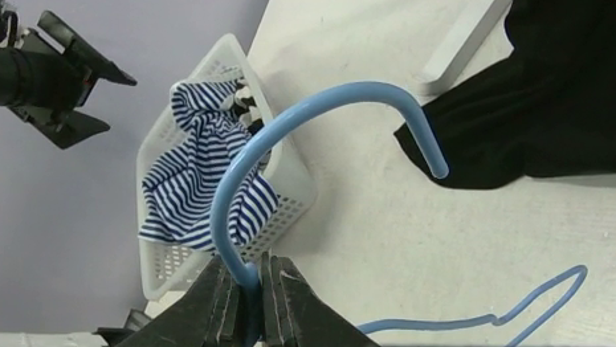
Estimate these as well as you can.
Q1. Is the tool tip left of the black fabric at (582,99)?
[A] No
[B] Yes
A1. [B]

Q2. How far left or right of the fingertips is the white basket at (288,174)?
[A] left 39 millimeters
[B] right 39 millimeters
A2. [B]

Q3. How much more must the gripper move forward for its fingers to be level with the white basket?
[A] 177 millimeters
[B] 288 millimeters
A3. [B]

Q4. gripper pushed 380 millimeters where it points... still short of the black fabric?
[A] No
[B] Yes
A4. [A]

